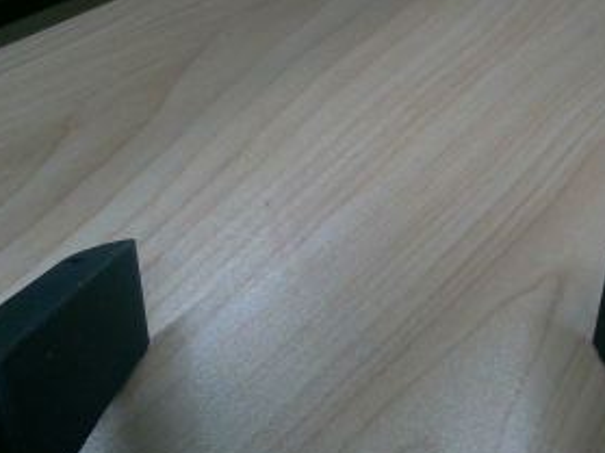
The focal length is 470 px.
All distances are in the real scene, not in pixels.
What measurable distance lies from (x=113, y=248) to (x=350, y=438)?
0.054 metres

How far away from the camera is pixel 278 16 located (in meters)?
0.171

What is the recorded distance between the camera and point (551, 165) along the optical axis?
12.4 centimetres

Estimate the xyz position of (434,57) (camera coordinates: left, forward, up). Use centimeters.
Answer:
(-4.4, 15.4, 5.7)

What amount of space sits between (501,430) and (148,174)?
0.102 meters

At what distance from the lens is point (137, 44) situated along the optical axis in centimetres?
16.2

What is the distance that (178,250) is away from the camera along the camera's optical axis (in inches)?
4.40

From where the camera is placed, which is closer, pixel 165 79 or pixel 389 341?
pixel 389 341

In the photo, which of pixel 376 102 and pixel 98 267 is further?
pixel 376 102

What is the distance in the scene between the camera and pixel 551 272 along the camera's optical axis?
104 mm

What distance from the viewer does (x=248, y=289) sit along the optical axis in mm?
105

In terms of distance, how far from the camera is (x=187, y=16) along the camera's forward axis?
0.565ft

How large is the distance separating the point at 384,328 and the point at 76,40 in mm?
144

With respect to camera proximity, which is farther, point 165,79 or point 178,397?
point 165,79

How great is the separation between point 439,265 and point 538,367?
0.029 metres

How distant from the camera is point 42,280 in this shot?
7.3 cm

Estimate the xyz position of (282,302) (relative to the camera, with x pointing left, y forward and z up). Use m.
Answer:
(0.004, 0.103, -0.016)

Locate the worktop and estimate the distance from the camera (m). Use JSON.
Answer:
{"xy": [391, 126], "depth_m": 0.134}
